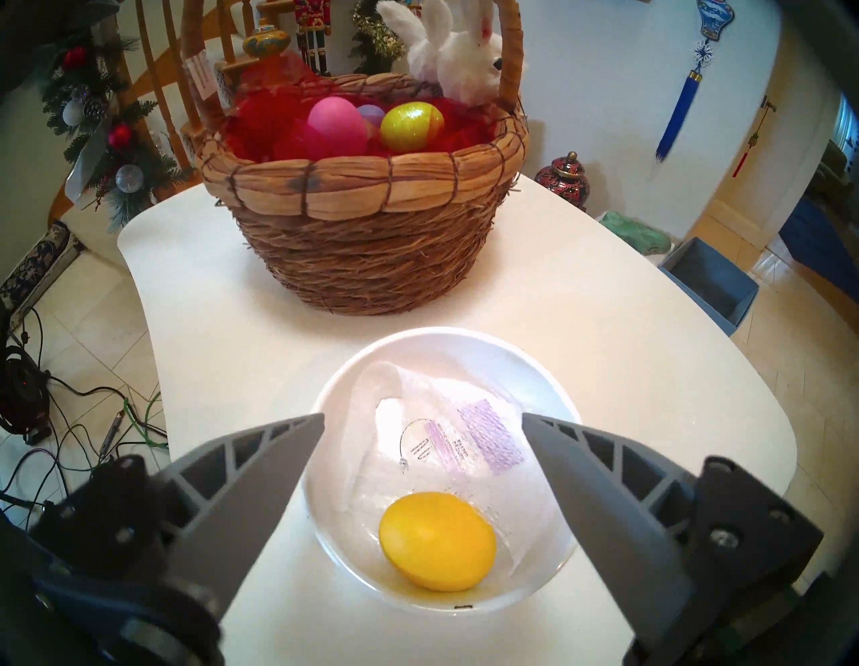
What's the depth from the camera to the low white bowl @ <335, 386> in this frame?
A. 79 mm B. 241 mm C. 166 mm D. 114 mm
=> C
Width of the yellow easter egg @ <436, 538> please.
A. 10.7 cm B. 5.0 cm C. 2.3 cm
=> B
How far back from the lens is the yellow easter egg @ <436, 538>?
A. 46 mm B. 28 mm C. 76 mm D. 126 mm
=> D
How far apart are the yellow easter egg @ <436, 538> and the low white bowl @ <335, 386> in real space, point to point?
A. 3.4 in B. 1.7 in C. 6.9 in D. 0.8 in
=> A
